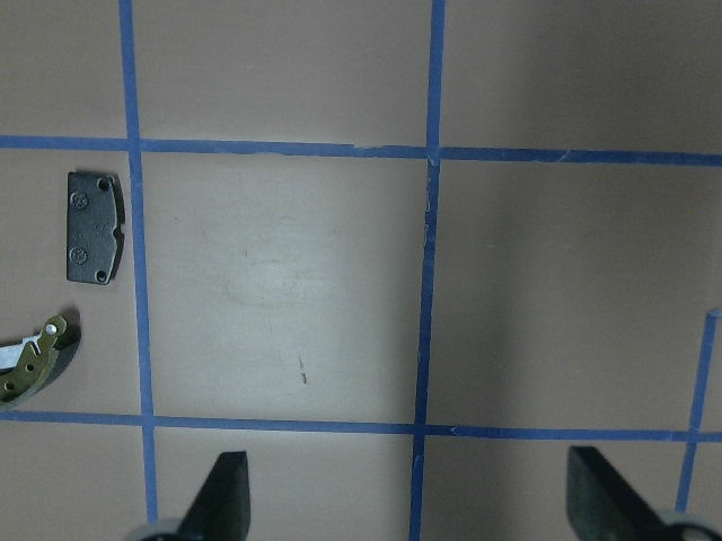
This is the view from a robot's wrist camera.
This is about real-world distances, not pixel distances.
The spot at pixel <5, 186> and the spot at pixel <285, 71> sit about 25 centimetres from each other.
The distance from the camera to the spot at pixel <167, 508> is 48 centimetres.
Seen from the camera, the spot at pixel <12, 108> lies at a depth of 41 centimetres.
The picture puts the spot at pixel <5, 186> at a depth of 42 centimetres.
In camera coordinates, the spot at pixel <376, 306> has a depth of 44 centimetres.
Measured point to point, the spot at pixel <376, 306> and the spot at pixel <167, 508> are 27 centimetres apart.
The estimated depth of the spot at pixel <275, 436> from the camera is 46 centimetres.
